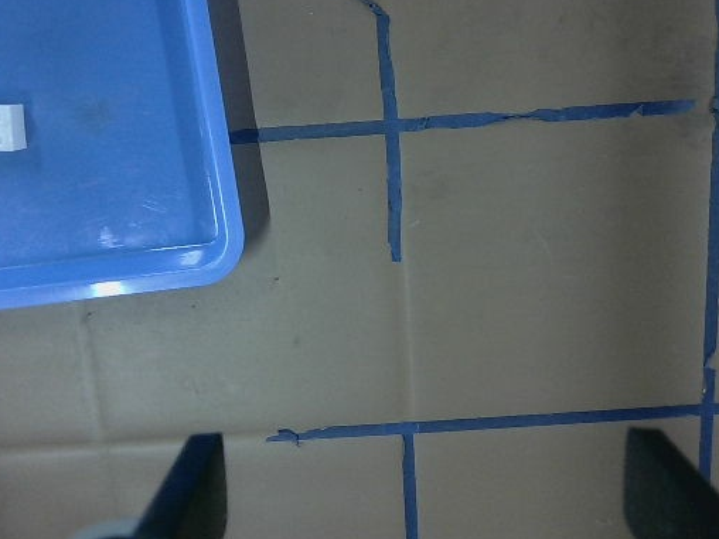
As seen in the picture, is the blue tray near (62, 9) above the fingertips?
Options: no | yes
yes

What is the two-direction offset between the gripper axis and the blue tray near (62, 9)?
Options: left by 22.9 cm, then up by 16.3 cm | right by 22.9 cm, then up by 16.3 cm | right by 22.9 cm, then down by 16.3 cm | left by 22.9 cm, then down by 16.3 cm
left by 22.9 cm, then up by 16.3 cm

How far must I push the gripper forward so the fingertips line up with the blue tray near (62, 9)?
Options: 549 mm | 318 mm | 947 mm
318 mm

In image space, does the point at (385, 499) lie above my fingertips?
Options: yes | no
no

